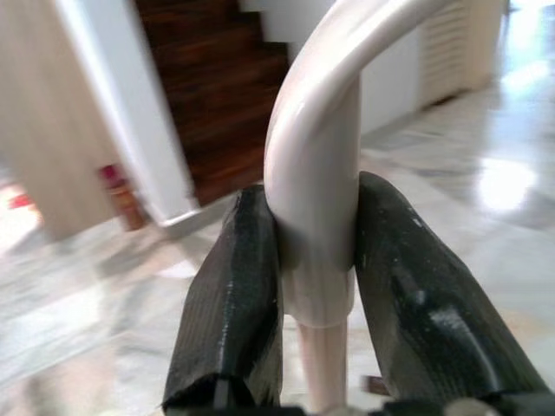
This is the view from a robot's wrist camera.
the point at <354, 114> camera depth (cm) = 7
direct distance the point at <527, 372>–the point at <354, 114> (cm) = 5
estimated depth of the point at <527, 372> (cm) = 6
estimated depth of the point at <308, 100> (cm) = 6
